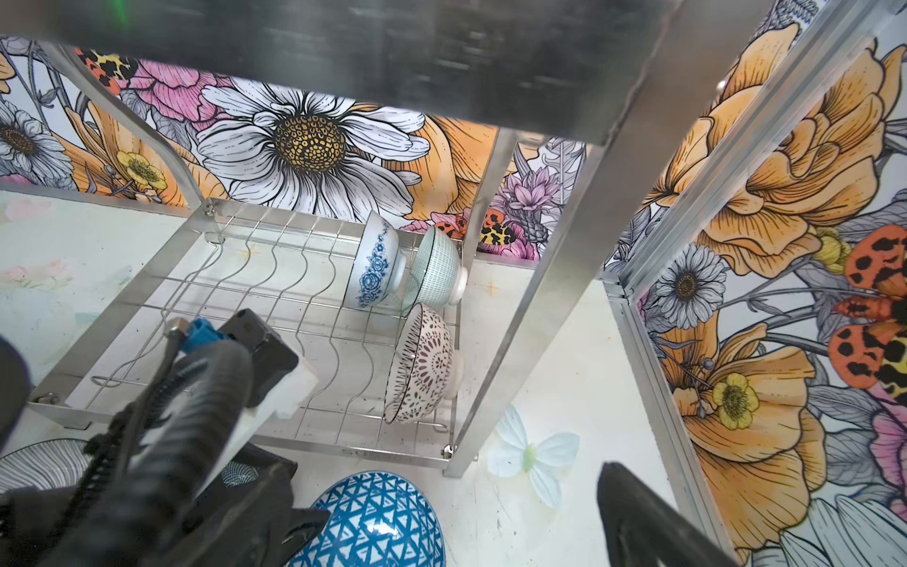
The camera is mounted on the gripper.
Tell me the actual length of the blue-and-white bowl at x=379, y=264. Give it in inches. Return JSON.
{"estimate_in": 3.8}
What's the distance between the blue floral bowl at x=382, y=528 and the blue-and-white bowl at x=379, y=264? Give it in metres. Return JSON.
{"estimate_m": 0.229}
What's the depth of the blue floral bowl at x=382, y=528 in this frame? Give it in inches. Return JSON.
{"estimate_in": 9.7}
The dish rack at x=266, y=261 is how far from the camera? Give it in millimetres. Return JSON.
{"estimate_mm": 477}
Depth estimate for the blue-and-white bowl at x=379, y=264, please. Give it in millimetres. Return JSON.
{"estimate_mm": 351}
